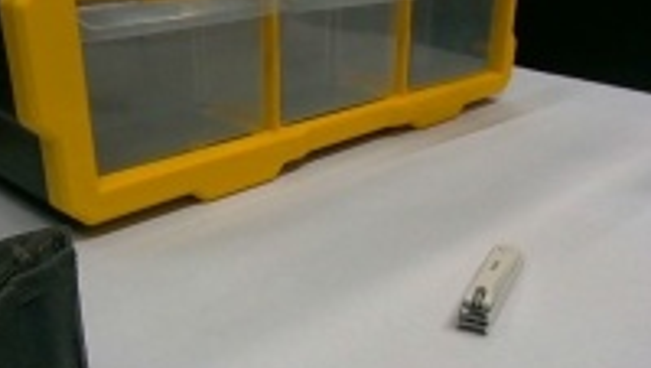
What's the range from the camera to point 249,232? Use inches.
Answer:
14 in
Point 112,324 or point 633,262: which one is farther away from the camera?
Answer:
Point 633,262
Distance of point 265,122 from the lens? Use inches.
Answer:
17 in
